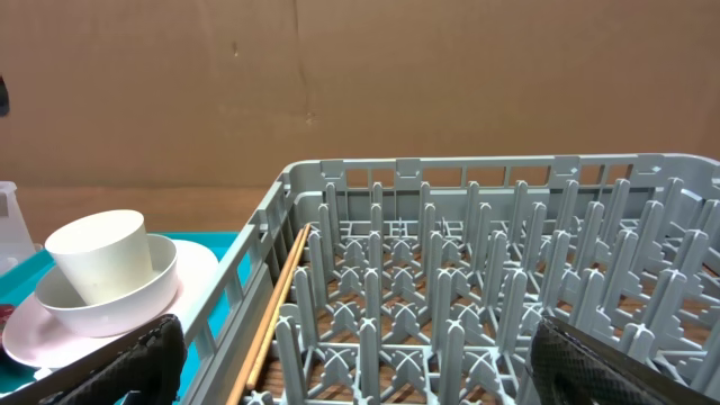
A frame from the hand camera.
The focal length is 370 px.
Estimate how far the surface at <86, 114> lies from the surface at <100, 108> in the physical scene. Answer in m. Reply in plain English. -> Measured point to point, the surface at <100, 108> and the surface at <86, 114> are 0.034m apart.
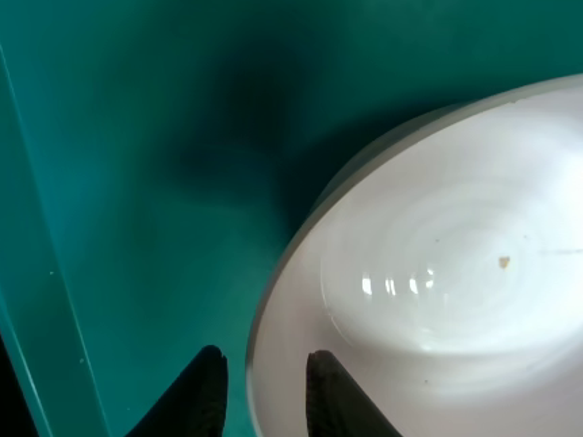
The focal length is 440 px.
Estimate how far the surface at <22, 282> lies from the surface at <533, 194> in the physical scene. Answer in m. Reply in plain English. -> Measured point to point, the surface at <533, 194> and the surface at <22, 282> are 0.146m apart.
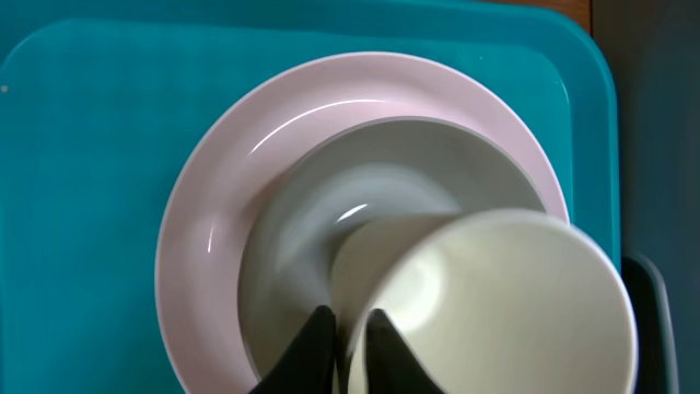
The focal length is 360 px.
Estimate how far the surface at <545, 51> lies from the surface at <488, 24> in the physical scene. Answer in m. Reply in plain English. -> Measured point to point, the surface at <488, 24> and the surface at <545, 51> are 0.039m apart.
